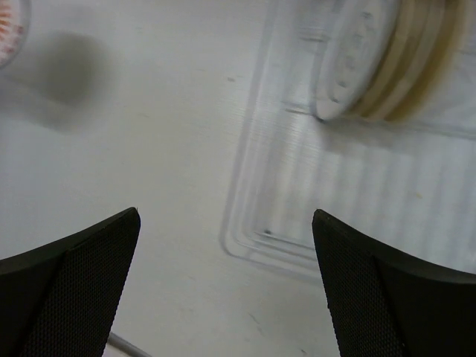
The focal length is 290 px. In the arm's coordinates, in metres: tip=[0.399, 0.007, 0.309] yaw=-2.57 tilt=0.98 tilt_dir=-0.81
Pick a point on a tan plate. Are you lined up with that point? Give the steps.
Tan plate: at (440, 62)
Going straight down, the gripper lands at: (290, 207)
Gap right in the image ~ 0.154 m
Gap up in the image ~ 0.136 m
Image right, in the arm's axes = (cos(yaw), sin(yaw)) = (cos(-2.57), sin(-2.57)) = (-0.841, -0.541)
Image up, in the arm's axes = (-sin(yaw), cos(yaw)) = (0.541, -0.841)
Move = gap right * image right + gap up * image up = 0.154 * (-0.841, -0.541) + 0.136 * (0.541, -0.841) = (-0.056, -0.198) m
Target = tip + move = (0.399, 0.007) + (-0.056, -0.198) = (0.343, -0.191) m
Distance to move = sqrt((-0.056)**2 + (-0.198)**2) = 0.206 m
Lined up (within 0.02 m)? 0.206 >= 0.02, so no
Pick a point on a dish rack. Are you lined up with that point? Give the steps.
Dish rack: at (399, 182)
Going straight down, the gripper lands at: (290, 207)
Gap right in the image ~ 0.147 m
Gap up in the image ~ 0.035 m
Image right, in the arm's axes = (cos(yaw), sin(yaw)) = (cos(-2.57), sin(-2.57)) = (-0.841, -0.541)
Image up, in the arm's axes = (-sin(yaw), cos(yaw)) = (0.541, -0.841)
Move = gap right * image right + gap up * image up = 0.147 * (-0.841, -0.541) + 0.035 * (0.541, -0.841) = (-0.105, -0.109) m
Target = tip + move = (0.399, 0.007) + (-0.105, -0.109) = (0.294, -0.102) m
Distance to move = sqrt((-0.105)**2 + (-0.109)**2) = 0.151 m
Lined up (within 0.02 m)? 0.151 >= 0.02, so no
